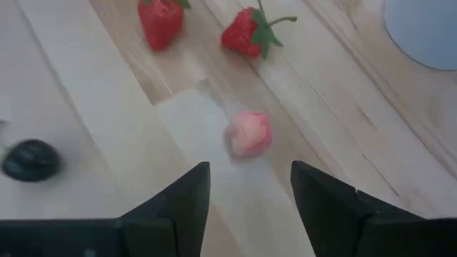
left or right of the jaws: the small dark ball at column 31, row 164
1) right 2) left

2) left

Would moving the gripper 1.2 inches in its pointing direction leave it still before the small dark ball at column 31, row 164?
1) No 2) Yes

1) No

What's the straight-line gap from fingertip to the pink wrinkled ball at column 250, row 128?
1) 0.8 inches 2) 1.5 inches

2) 1.5 inches

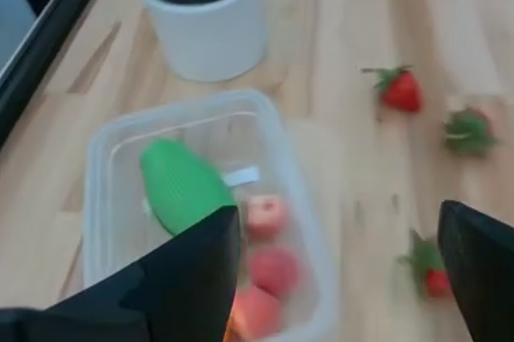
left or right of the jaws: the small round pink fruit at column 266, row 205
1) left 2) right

1) left

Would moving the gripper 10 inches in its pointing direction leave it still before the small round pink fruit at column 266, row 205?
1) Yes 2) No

2) No

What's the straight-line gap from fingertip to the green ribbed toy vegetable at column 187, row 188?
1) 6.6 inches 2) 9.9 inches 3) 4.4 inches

1) 6.6 inches

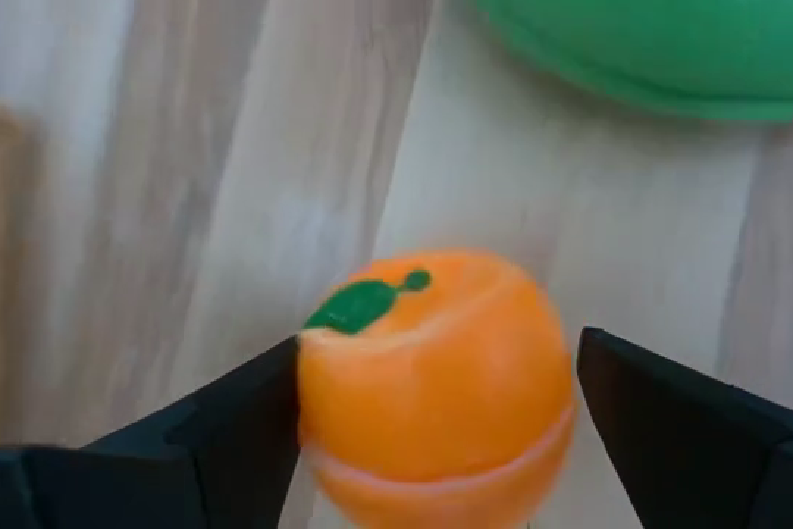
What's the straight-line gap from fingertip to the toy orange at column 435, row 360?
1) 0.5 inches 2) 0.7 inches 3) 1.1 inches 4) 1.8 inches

3) 1.1 inches

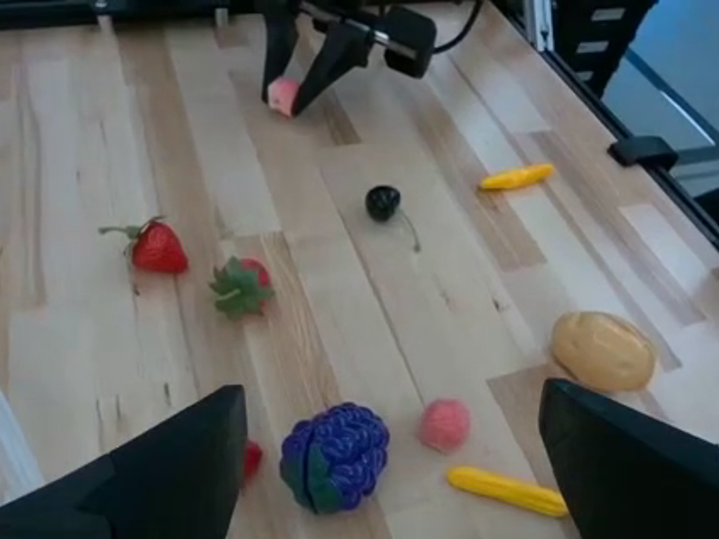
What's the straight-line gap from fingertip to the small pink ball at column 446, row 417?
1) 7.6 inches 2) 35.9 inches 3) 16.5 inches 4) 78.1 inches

1) 7.6 inches

